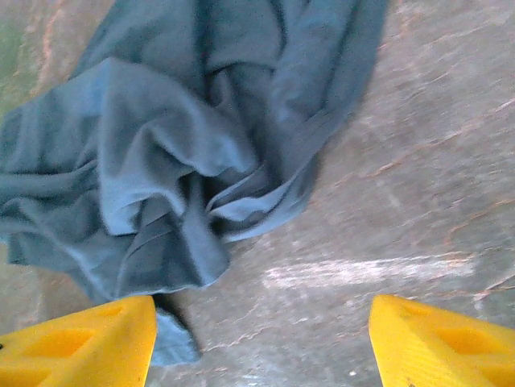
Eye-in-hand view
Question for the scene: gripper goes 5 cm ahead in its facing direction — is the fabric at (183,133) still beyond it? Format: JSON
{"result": true}
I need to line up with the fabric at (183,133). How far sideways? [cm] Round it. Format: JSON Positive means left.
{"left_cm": 5}
